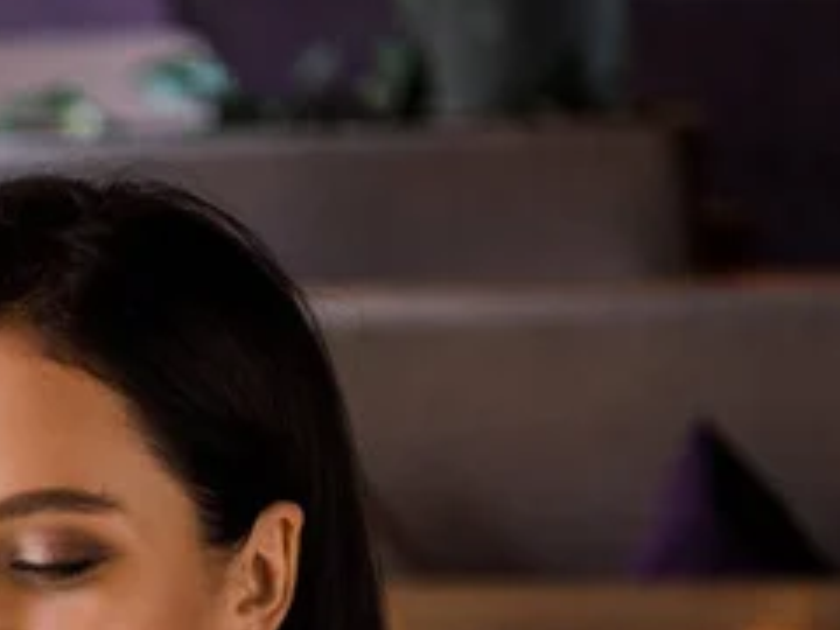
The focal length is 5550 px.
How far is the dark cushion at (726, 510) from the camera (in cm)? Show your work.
Opposite edges: (640, 567), (834, 567)
True size ≈ 17.0 cm
Size in pixels = 834 − 640 = 194 px
Depth = focal length × true size ÷ size in pixels = 5550 × 17.0 ÷ 194 = 486.3 cm
